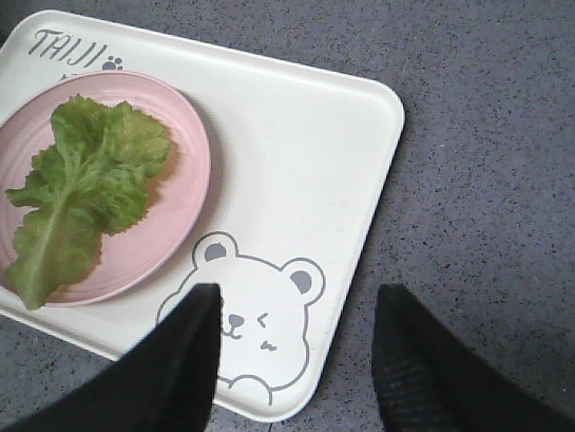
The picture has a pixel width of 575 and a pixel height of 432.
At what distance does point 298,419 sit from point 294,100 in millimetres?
243

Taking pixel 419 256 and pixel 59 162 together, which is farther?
pixel 59 162

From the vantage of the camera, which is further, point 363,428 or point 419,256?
point 419,256

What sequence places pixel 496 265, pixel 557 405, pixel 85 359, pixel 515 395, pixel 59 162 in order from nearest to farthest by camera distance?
1. pixel 515 395
2. pixel 557 405
3. pixel 496 265
4. pixel 85 359
5. pixel 59 162

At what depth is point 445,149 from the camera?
400 millimetres

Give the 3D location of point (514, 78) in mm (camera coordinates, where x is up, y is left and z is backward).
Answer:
(110, -182, -413)

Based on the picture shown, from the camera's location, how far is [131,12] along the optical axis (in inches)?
19.83

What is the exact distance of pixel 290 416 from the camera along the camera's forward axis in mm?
353

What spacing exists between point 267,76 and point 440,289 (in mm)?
226

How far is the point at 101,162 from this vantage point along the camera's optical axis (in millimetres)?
410

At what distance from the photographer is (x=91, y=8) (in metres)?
0.513

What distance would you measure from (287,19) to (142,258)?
247 mm

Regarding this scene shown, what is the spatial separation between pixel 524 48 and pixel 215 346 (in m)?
0.408

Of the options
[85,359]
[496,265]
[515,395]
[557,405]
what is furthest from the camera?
[85,359]

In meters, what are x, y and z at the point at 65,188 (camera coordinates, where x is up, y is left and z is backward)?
(0.021, 0.170, -0.410)

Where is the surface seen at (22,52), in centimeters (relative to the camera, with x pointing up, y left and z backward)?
(15.6, 25.2, -50.2)

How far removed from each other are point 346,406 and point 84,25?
41.2 cm

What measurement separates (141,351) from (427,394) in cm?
4.6

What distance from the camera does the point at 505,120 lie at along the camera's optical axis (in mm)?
400

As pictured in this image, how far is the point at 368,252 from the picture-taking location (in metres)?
0.381

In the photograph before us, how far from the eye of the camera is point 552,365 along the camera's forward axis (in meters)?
0.335

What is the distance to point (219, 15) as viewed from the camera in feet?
1.592

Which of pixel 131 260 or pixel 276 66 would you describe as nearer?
pixel 131 260
